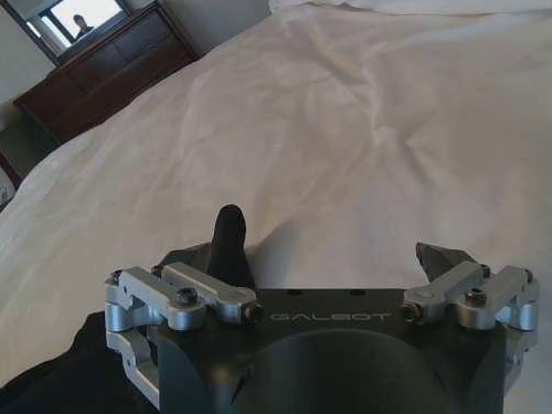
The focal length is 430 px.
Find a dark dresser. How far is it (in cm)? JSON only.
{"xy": [146, 49], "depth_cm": 286.6}
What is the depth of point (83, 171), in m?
0.97
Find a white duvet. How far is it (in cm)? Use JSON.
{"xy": [363, 133], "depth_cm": 43.7}
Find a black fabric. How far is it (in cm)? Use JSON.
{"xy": [84, 381], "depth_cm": 32.2}
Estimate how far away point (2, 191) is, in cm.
287.5
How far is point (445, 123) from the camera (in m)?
0.34
